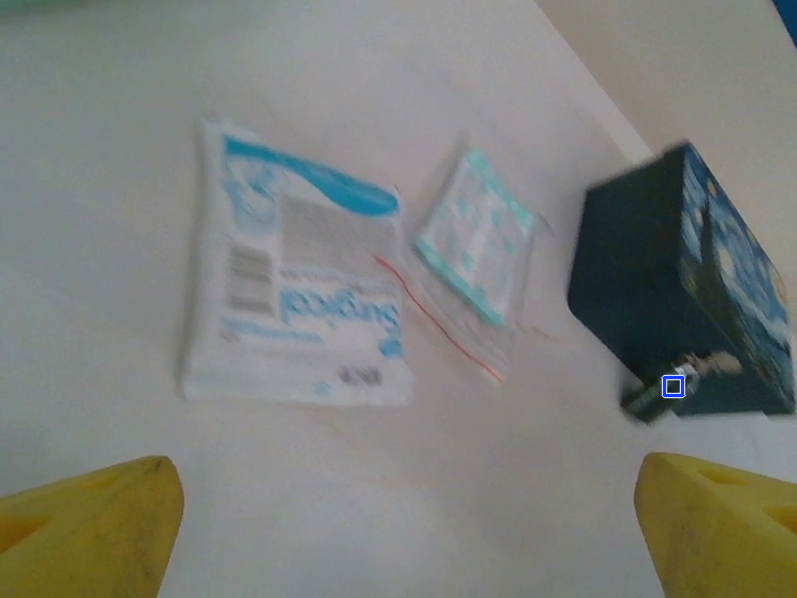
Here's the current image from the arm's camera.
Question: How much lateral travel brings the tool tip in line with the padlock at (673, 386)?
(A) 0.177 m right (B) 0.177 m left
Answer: A

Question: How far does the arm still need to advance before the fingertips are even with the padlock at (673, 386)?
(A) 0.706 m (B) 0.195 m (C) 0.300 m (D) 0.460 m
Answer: B

